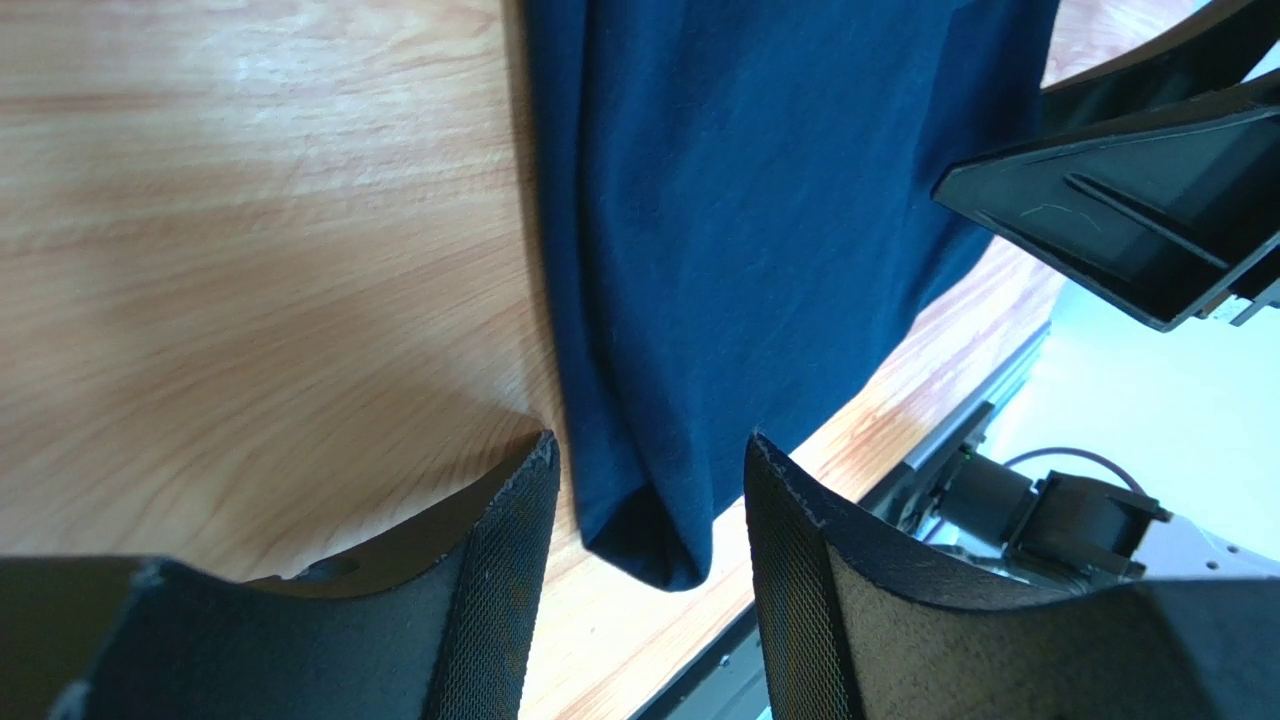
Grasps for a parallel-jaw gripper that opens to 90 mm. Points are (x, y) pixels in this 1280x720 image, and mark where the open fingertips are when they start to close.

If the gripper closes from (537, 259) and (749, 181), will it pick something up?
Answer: No

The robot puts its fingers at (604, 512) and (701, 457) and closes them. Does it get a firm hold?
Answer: Yes

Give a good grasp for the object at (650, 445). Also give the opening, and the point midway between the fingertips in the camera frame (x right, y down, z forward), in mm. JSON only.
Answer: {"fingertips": [[562, 521], [729, 426]], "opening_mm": 57, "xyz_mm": [1, 27, 170]}

